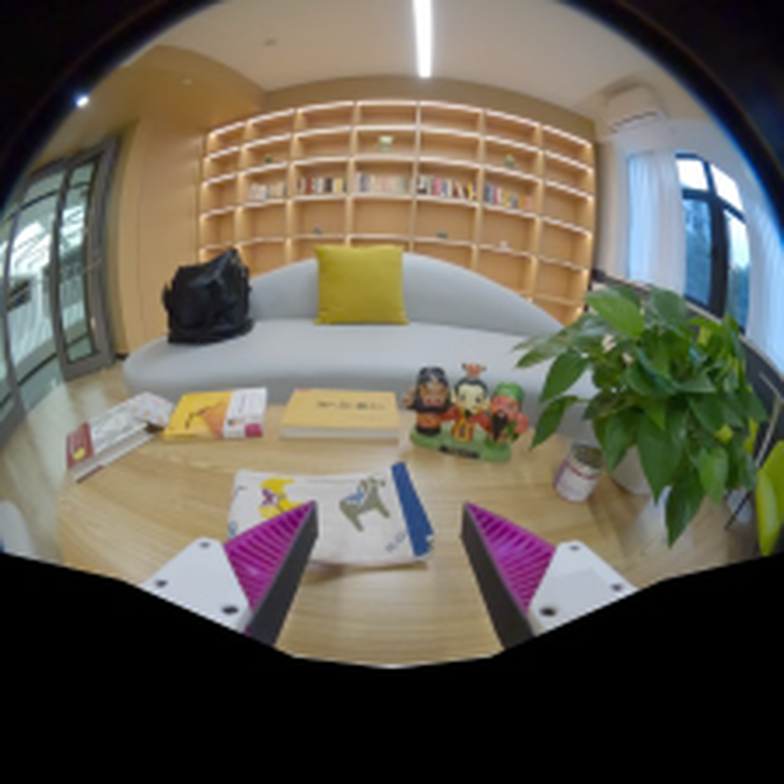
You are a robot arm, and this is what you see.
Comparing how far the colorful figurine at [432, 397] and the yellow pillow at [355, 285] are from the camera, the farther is the yellow pillow.
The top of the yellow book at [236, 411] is 20mm above the tabletop.
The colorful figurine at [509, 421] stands 112mm high.
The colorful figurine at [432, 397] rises 115mm from the tabletop.
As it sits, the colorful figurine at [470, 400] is 130mm tall.
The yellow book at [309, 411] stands 26mm high.
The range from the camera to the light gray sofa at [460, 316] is 1425mm.
